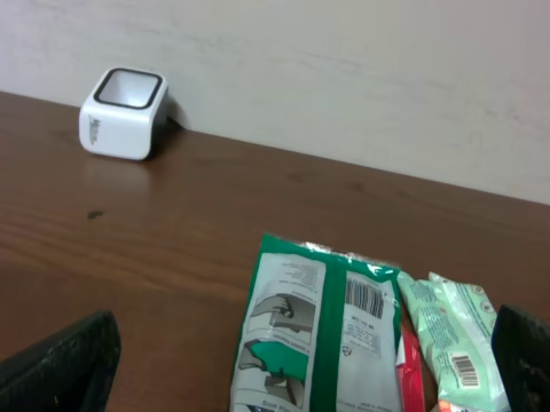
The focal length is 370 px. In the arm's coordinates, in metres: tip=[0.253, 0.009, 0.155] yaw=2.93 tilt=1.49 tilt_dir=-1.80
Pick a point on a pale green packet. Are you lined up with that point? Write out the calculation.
Pale green packet: pixel (452, 309)
Going straight down, the gripper lands: below the image
Gap right in the image ~ 0.161 m
Gap up in the image ~ 0.176 m
Image right, in the arm's axes = (cos(yaw), sin(yaw)) = (cos(2.93), sin(2.93)) = (-0.978, 0.210)
Image up, in the arm's axes = (-sin(yaw), cos(yaw)) = (-0.210, -0.978)
Move = gap right * image right + gap up * image up = 0.161 * (-0.978, 0.210) + 0.176 * (-0.210, -0.978) = (-0.194, -0.138) m
New position = tip + move = (0.253, 0.009) + (-0.194, -0.138) = (0.059, -0.129) m
Length of the move = sqrt((-0.194)**2 + (-0.138)**2) = 0.238 m
Lined up (within 0.02 m)? 0.238 >= 0.02, so no
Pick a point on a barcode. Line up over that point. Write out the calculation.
Barcode: pixel (364, 296)
Going straight down, the gripper lands: below the image
Gap right in the image ~ 0.084 m
Gap up in the image ~ 0.181 m
Image right, in the arm's axes = (cos(yaw), sin(yaw)) = (cos(2.93), sin(2.93)) = (-0.978, 0.210)
Image up, in the arm's axes = (-sin(yaw), cos(yaw)) = (-0.210, -0.978)
Move = gap right * image right + gap up * image up = 0.084 * (-0.978, 0.210) + 0.181 * (-0.210, -0.978) = (-0.120, -0.159) m
New position = tip + move = (0.253, 0.009) + (-0.120, -0.159) = (0.133, -0.150) m
Length of the move = sqrt((-0.120)**2 + (-0.159)**2) = 0.199 m
Lined up to begin with (within 0.02 m)? 0.199 >= 0.02, so no
